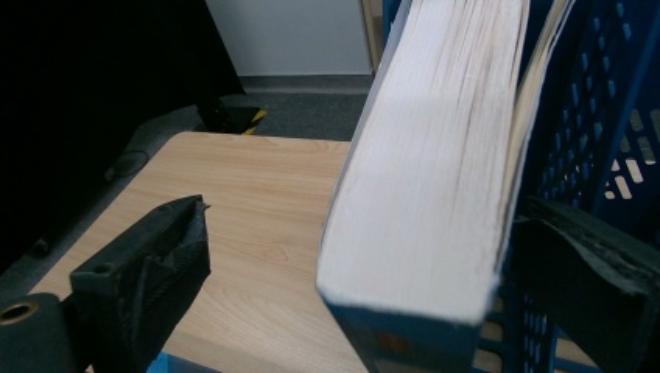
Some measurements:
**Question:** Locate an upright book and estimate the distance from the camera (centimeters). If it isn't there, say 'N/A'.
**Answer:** (424,170), 7.2 cm

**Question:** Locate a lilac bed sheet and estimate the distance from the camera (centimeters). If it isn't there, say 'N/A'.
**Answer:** N/A

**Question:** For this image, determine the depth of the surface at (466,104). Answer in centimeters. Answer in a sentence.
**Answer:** It's roughly 8.2 cm from the lens.

